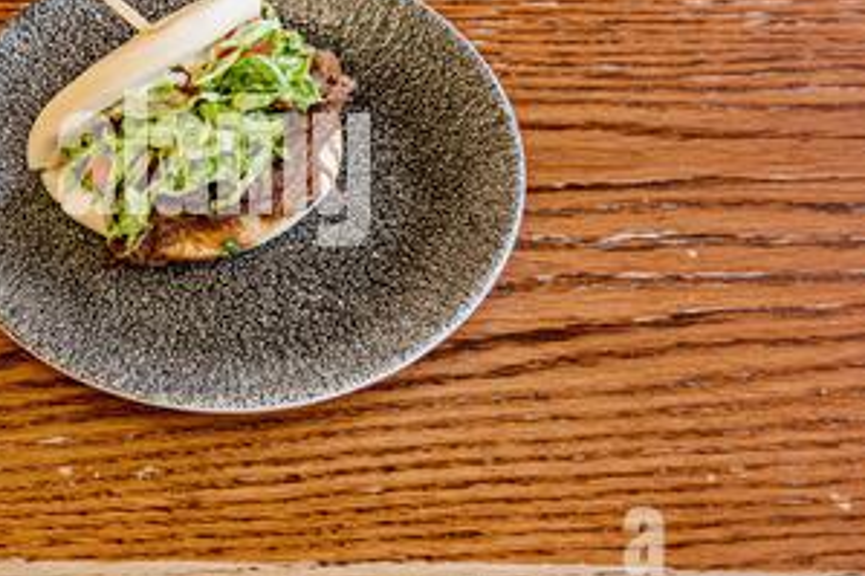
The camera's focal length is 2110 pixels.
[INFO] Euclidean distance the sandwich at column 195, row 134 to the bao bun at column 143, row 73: 3 cm
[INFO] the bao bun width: 9 cm
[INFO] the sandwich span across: 9 cm
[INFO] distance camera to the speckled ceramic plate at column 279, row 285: 76 cm
